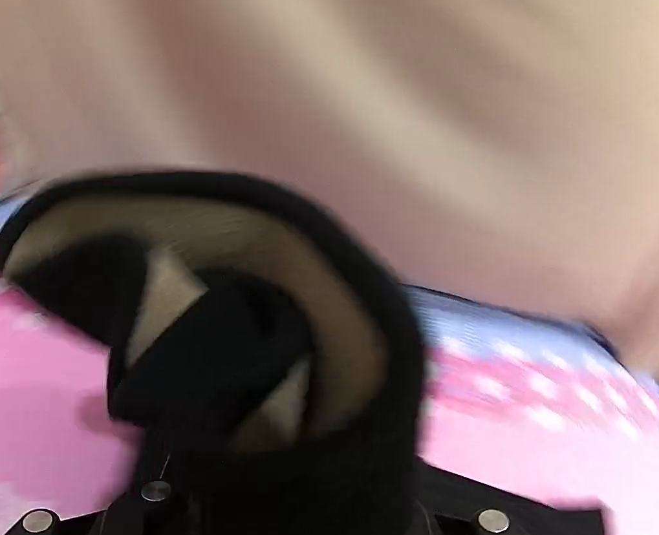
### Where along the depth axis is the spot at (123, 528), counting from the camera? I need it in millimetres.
The depth is 55 mm.

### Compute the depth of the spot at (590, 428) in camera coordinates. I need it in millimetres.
Looks like 414 mm.

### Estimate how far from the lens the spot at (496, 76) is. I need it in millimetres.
304 mm, roughly.

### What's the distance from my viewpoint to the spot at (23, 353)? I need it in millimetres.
Maybe 273 mm.

